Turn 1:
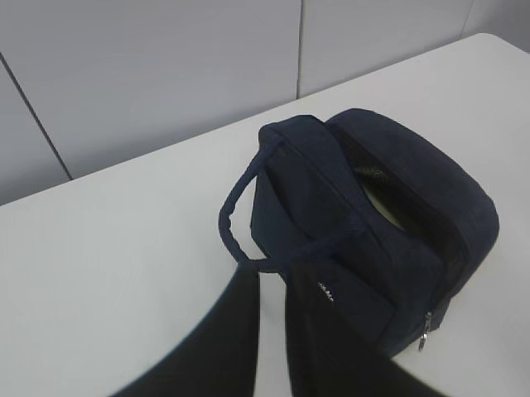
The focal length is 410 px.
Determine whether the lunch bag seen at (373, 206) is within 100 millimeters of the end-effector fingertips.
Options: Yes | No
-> No
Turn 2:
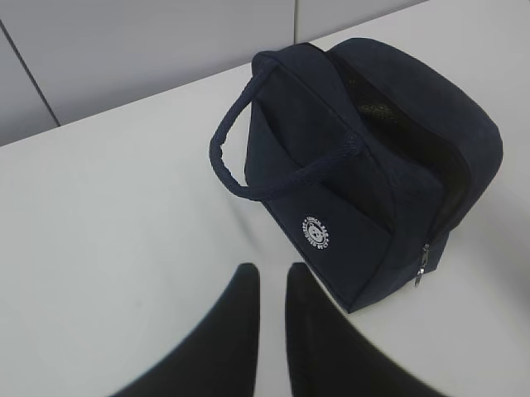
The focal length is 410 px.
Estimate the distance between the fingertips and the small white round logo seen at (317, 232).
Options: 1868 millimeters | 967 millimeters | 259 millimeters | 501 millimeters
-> 259 millimeters
